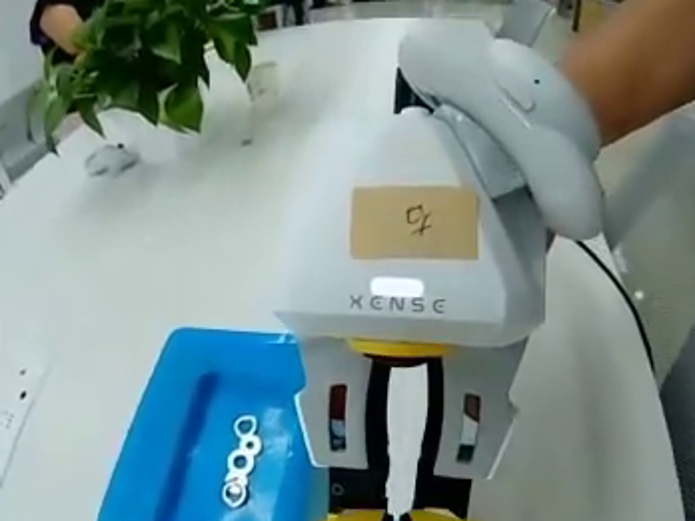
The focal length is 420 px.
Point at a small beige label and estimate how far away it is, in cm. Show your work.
Pixel: (396, 220)
Endpoints: (352, 222), (478, 222)
Size in the image = 478 - 352 = 126 px
True size ≈ 2.5 cm
Depth = focal length × true size / size in the image = 420 × 2.5 / 126 = 8.3 cm
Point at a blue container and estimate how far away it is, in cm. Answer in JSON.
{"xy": [166, 518], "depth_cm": 23.9}
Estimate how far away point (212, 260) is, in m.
0.416
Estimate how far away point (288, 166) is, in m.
0.537
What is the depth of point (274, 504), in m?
0.250
